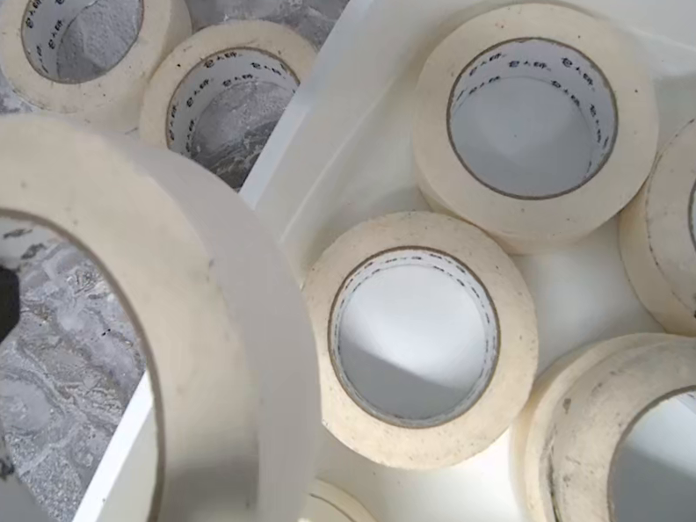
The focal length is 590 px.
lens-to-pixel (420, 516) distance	30.5 cm
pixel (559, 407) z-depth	26.8 cm
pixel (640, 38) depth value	33.9 cm
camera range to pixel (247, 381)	10.5 cm
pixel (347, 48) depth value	27.1 cm
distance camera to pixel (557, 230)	29.2 cm
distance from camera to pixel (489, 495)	30.4 cm
